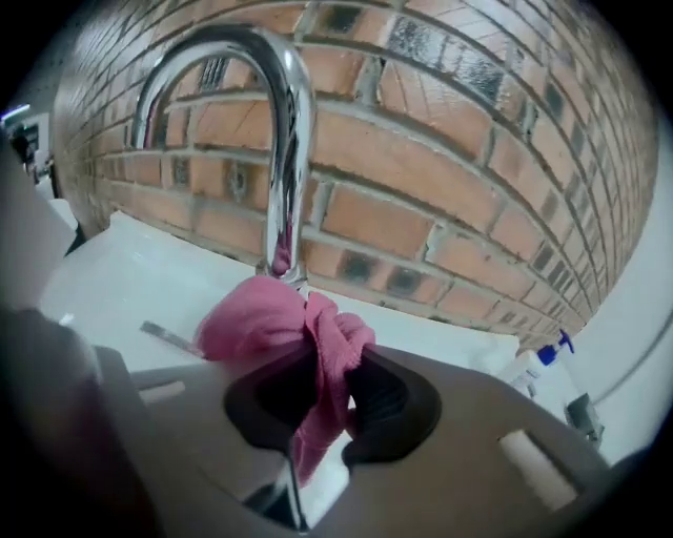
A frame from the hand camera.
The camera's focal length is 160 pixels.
Tell me the distance from the camera to point 471,225. Use millimeters. Roughly is fine. Return JSON.
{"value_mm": 139}
Tell me the distance from the camera to the curved chrome faucet at pixel 285,136. Use millimeters. Roughly is fine. Return JSON.
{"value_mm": 61}
Tell me the distance from the camera to point 459,254. Use millimeters. Roughly is fine. Return JSON.
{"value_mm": 160}
Tell me the distance from the camera to point 382,167. Use millimeters. Roughly is fine. Return JSON.
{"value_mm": 125}
Tell me the distance from the camera to point 349,173. Use millimeters. Roughly is fine. Return JSON.
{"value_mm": 132}
